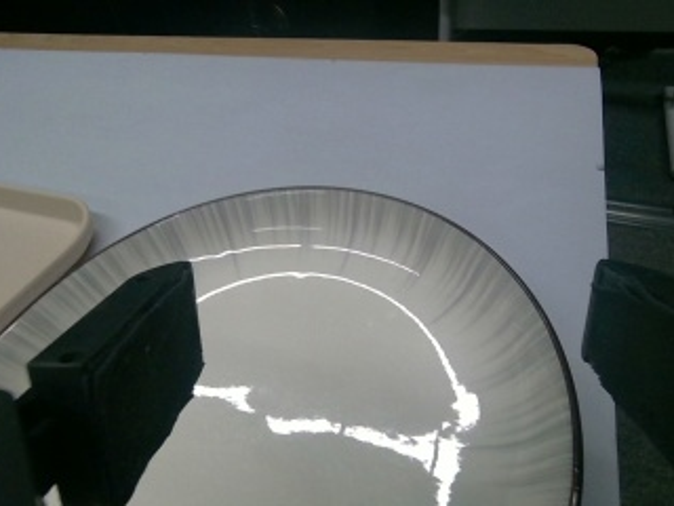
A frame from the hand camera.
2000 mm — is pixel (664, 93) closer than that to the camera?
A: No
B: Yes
B
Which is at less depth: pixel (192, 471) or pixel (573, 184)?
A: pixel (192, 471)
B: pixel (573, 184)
A
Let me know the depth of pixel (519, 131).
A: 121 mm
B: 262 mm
B
